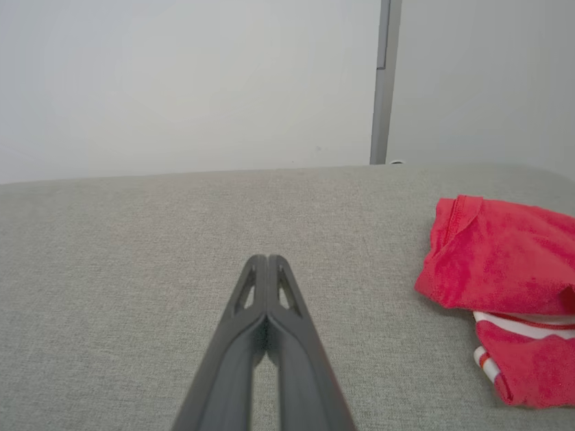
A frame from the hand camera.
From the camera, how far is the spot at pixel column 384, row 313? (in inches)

9.6 inches

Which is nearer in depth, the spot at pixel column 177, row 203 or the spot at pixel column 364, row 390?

the spot at pixel column 364, row 390

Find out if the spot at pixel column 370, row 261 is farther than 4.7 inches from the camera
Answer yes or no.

yes

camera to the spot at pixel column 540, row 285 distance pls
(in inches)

8.3 inches

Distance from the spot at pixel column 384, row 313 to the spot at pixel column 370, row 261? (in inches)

2.1 inches

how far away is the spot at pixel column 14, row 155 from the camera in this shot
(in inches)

26.1 inches

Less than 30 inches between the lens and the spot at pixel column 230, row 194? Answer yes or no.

yes

